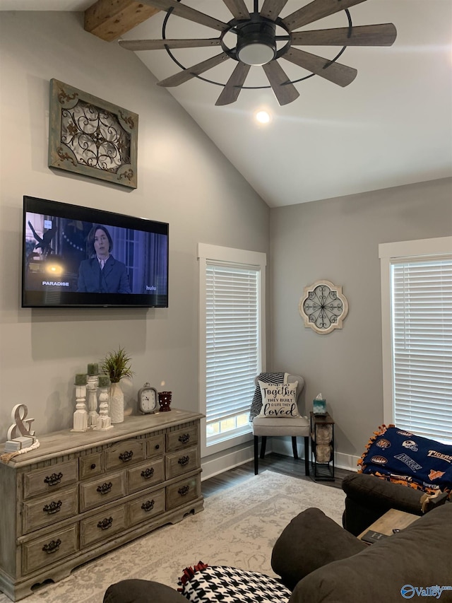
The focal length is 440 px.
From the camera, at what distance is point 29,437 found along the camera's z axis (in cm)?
257

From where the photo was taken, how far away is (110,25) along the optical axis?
314cm

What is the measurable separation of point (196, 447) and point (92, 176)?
2.21m

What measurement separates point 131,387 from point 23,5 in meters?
2.71

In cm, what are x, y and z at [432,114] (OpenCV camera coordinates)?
(158, -143, 335)

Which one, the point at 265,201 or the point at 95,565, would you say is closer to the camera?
the point at 95,565

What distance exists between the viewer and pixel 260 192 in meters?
4.88

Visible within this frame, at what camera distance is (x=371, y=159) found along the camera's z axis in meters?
3.94

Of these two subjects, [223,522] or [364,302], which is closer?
[223,522]

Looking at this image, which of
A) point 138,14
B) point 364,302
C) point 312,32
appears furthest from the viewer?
point 364,302

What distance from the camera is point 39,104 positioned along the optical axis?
2.94 meters

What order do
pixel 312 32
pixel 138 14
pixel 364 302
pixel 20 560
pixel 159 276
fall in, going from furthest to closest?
pixel 364 302, pixel 159 276, pixel 138 14, pixel 20 560, pixel 312 32

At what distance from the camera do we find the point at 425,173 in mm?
3871

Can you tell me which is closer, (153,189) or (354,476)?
(354,476)

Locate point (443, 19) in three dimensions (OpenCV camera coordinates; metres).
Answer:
(1.33, -1.72, 2.68)

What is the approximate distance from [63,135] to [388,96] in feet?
7.85

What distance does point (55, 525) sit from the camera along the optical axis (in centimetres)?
251

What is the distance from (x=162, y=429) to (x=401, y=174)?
3021 millimetres

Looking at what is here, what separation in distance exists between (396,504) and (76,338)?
2.28 metres

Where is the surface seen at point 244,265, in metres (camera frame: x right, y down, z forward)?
(0.20, -0.38, 4.68)

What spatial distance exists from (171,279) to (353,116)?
6.64 feet

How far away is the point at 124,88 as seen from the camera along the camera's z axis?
3.52 metres

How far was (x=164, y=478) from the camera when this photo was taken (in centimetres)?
317
